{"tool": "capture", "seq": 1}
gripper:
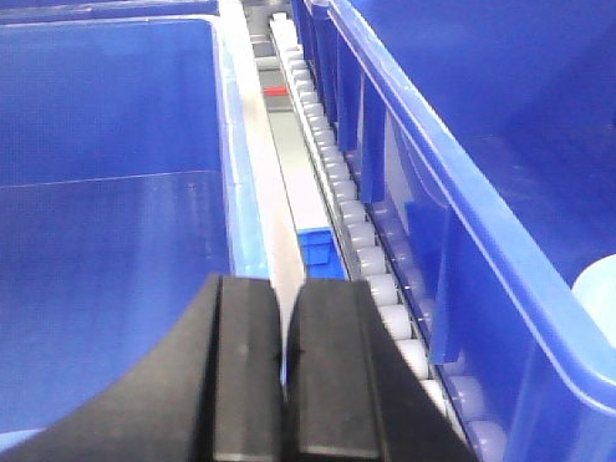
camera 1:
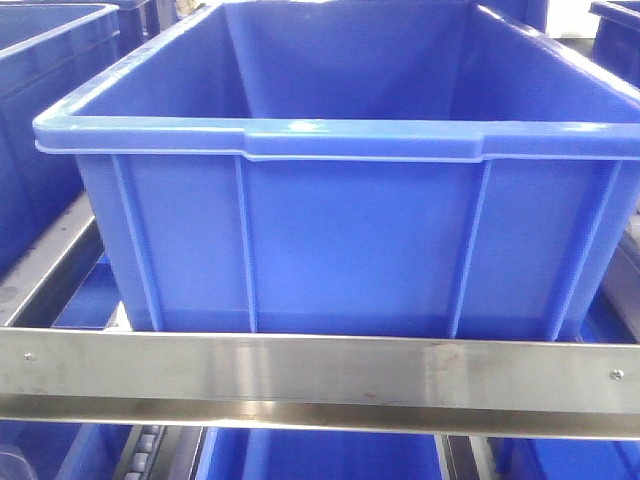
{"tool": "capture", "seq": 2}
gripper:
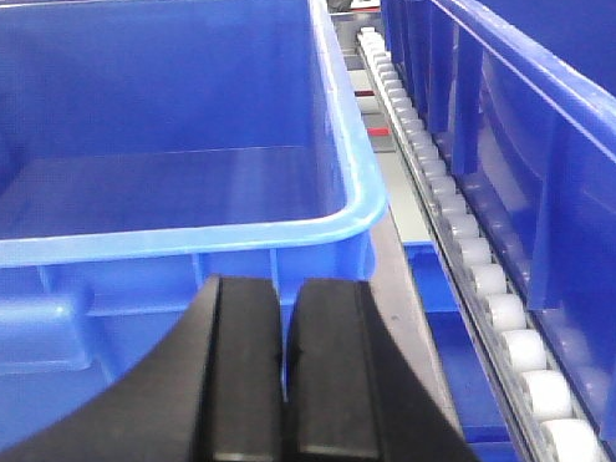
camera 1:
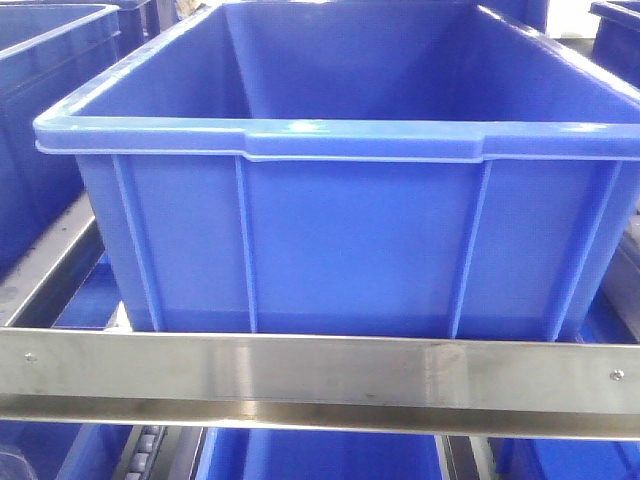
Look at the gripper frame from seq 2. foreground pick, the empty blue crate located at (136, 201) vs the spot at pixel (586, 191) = the spot at pixel (586, 191)
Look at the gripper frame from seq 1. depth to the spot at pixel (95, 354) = 17.0in
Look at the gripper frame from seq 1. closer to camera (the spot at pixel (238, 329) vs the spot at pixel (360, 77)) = the spot at pixel (238, 329)
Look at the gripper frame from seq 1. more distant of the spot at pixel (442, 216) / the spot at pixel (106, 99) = the spot at pixel (106, 99)
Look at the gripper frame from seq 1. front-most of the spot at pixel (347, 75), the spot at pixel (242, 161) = the spot at pixel (242, 161)
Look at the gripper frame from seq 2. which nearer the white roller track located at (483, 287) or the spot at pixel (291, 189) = the white roller track located at (483, 287)
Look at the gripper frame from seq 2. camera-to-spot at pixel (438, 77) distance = 24.2in
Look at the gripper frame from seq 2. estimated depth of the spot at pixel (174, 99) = 23.6in
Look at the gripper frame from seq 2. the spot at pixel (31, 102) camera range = 23.3in
